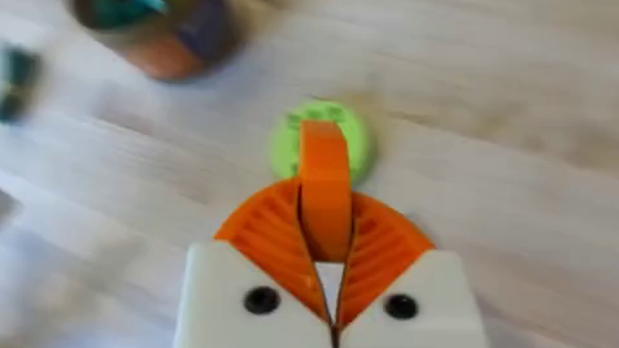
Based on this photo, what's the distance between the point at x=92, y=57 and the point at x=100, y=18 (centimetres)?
10.7cm.

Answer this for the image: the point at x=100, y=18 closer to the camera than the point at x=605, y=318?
No.

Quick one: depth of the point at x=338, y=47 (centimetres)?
47.9cm.

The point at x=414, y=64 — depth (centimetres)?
45.0cm.

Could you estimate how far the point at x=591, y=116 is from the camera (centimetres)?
38.9cm.

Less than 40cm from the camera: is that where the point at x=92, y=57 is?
No.

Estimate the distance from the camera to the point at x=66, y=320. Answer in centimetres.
44.7cm.

